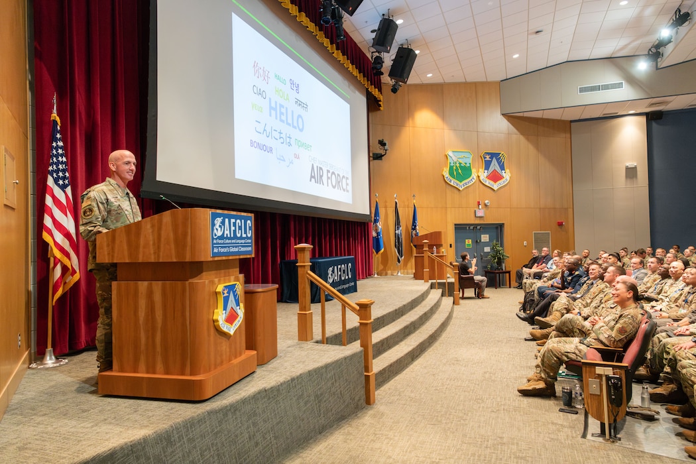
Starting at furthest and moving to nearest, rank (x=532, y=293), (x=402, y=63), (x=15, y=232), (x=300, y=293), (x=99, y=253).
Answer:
(x=402, y=63)
(x=532, y=293)
(x=300, y=293)
(x=15, y=232)
(x=99, y=253)

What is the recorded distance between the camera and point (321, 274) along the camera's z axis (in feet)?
18.9

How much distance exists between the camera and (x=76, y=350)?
350 cm

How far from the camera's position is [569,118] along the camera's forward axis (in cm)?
1334

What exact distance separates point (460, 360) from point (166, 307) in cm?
376

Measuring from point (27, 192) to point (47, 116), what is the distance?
0.63 meters

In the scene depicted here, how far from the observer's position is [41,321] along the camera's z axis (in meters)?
3.24

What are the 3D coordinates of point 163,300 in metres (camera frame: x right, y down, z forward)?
(-0.88, 0.33, 2.16)

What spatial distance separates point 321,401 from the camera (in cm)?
289

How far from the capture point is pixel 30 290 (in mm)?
3145

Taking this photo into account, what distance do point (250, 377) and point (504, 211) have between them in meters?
11.6

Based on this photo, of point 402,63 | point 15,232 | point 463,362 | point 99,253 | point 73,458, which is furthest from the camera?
point 402,63

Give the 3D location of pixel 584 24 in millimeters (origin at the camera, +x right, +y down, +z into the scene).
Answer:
(5173, -4522, 9852)

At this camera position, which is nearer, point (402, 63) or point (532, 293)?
point (532, 293)

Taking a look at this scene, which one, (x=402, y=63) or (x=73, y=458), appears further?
(x=402, y=63)

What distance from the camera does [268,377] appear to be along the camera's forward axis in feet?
8.39

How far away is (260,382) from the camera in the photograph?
8.04ft

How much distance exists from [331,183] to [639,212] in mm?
10120

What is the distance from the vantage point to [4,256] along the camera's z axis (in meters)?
2.35

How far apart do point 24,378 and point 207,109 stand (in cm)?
278

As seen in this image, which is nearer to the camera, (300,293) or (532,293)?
(300,293)

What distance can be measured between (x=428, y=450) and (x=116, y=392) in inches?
70.6

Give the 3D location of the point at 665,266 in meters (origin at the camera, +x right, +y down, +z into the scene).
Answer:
(4.22, 0.46, 6.00)
